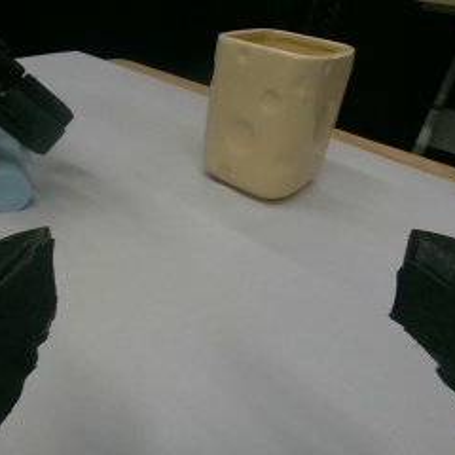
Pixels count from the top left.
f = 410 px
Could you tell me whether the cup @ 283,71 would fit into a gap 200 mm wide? Yes.
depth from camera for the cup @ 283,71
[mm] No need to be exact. 267 mm.
